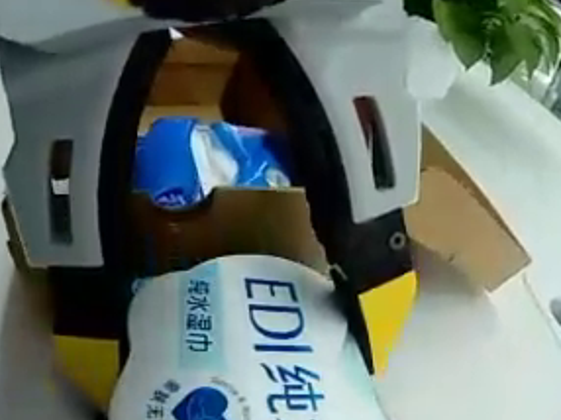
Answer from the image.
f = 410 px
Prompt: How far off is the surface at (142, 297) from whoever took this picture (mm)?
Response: 120 mm

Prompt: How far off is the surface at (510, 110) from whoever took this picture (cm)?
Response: 75.8 cm

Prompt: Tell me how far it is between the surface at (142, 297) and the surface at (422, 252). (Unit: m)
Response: 0.241 m

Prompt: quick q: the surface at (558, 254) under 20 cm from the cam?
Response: no

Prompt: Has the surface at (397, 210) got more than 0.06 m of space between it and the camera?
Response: yes

